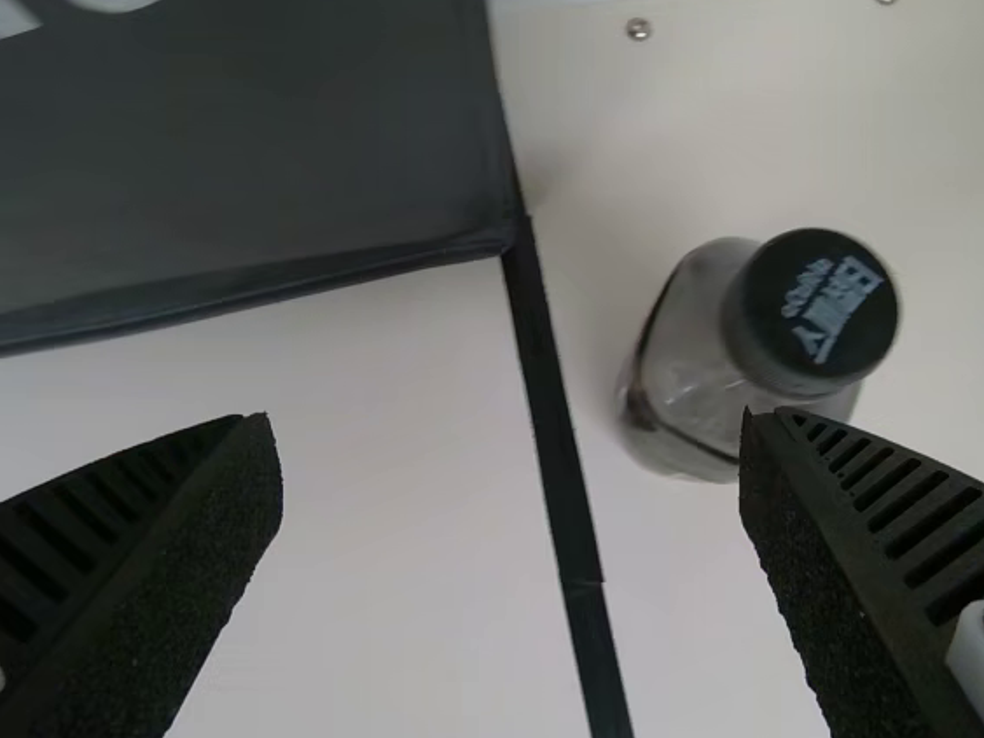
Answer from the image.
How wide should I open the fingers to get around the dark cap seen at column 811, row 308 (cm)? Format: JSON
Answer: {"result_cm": 4.1}
